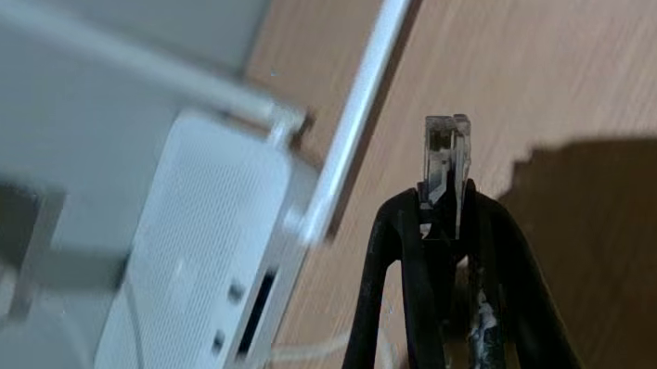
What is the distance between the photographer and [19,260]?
36.7cm

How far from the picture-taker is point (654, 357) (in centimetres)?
23.5

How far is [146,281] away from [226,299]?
83 millimetres

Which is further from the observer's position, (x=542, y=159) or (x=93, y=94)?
(x=93, y=94)

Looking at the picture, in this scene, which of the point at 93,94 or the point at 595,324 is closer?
the point at 595,324

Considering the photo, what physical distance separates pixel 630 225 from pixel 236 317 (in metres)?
0.222

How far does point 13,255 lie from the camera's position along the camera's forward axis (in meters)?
0.363

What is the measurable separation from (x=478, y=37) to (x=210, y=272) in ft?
0.690

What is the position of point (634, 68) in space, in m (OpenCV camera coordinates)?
(0.139, -0.053, 0.267)

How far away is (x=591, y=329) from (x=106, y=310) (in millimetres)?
311

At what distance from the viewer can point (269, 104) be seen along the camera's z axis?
0.380 m

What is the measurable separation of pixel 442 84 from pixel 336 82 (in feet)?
0.265

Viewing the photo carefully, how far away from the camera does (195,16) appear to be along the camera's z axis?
0.402 m

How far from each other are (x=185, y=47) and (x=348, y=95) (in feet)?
0.355

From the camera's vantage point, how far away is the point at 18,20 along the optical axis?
1.088ft

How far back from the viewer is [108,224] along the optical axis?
0.401m

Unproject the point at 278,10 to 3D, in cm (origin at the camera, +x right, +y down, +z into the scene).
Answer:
(-3.3, -12.1, 44.4)

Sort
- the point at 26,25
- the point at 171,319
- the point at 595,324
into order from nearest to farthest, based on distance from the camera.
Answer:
1. the point at 595,324
2. the point at 26,25
3. the point at 171,319

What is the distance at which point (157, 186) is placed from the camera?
415mm

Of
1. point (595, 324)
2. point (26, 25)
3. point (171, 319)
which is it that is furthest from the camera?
point (171, 319)

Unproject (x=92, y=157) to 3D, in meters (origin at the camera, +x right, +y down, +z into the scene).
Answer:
(-0.141, -0.015, 0.382)

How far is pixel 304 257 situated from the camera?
0.380m

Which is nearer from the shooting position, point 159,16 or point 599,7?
point 599,7
